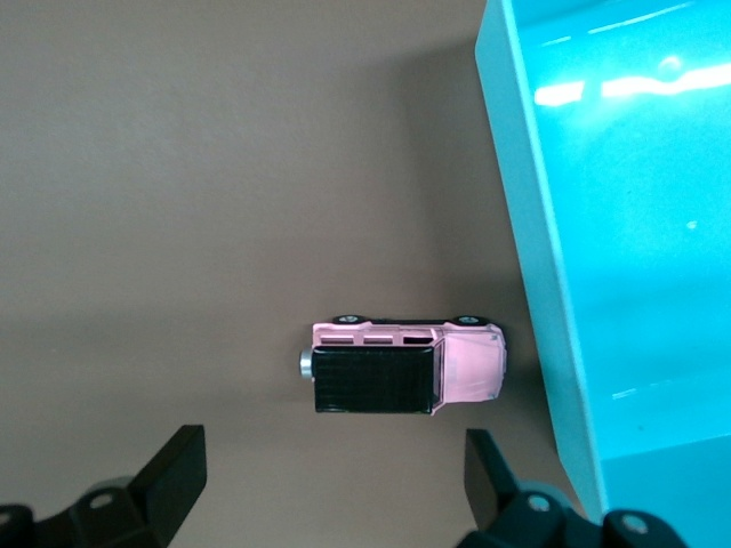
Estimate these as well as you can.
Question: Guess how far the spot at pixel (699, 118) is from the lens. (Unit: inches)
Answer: 10.8in.

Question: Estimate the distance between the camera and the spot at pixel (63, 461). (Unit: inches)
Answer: 13.2in.

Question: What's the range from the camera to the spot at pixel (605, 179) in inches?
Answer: 11.2in.

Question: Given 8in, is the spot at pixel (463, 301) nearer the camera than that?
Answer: No.

